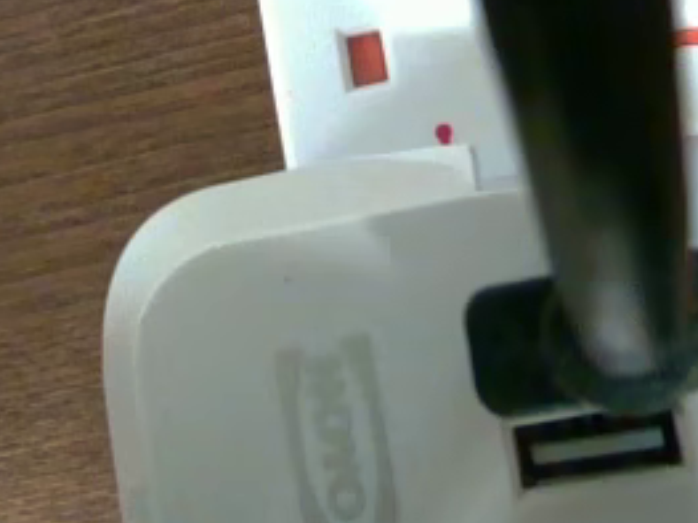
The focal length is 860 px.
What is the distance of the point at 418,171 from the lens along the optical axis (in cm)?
8.4

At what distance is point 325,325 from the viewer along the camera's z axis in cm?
8.1

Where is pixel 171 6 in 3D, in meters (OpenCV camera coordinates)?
(-0.031, -0.045, 0.150)

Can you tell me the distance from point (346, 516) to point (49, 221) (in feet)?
0.309

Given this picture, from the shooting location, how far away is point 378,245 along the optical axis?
0.265 ft

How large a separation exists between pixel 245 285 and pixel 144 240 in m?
0.014

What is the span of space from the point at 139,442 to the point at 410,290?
30 mm

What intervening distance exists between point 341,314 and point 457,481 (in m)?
0.018

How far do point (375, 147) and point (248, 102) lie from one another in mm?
41

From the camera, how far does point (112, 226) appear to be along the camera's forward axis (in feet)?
0.492

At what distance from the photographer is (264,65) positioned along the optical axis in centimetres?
14.6

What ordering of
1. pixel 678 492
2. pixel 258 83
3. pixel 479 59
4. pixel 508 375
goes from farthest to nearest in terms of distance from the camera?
pixel 258 83 → pixel 479 59 → pixel 678 492 → pixel 508 375

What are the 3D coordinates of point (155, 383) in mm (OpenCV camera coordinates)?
(-18, 12, 84)

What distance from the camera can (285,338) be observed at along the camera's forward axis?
0.082m

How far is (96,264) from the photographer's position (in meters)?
0.150

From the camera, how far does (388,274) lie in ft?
0.264

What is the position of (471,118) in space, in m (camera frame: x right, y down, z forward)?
(0.016, -0.019, 0.111)

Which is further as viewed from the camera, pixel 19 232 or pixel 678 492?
pixel 19 232

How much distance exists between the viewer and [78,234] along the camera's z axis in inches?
5.95

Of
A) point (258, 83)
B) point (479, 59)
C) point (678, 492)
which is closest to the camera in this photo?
point (678, 492)

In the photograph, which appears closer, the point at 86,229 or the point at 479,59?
the point at 479,59

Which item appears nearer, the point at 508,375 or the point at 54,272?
the point at 508,375
